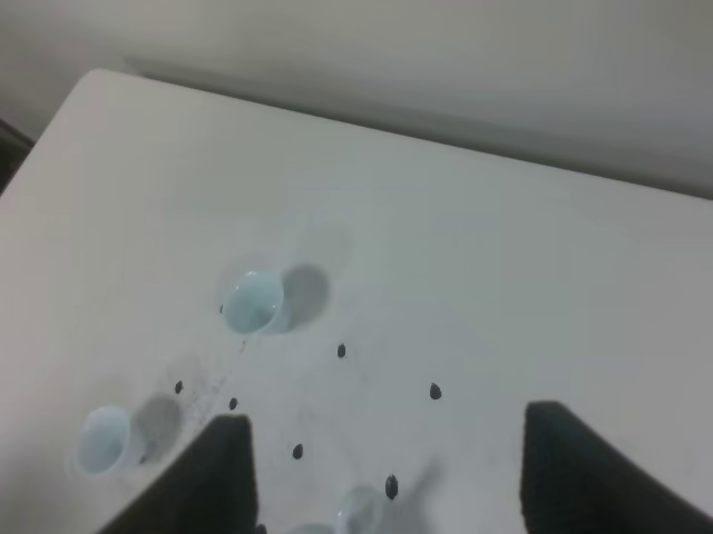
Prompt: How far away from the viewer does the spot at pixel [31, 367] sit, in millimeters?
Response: 678 mm.

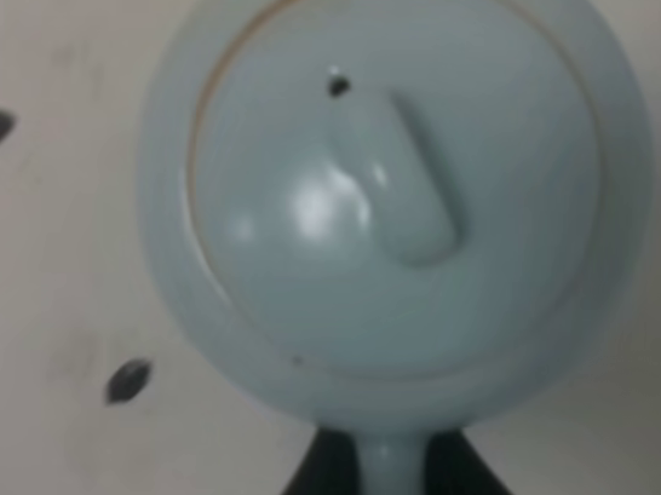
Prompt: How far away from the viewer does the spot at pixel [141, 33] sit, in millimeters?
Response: 215 mm.

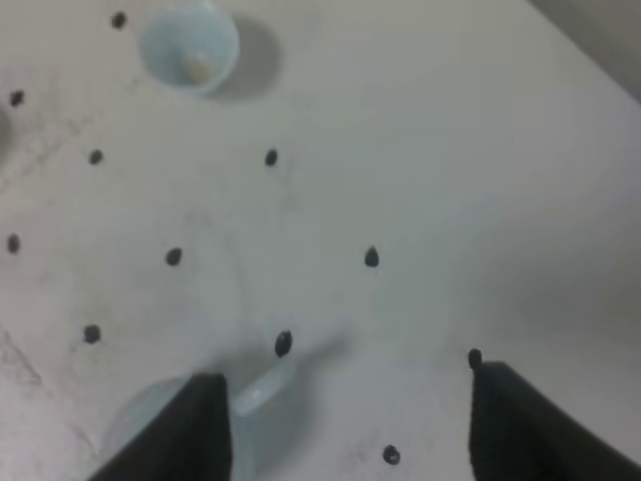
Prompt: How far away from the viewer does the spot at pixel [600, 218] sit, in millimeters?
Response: 371 mm.

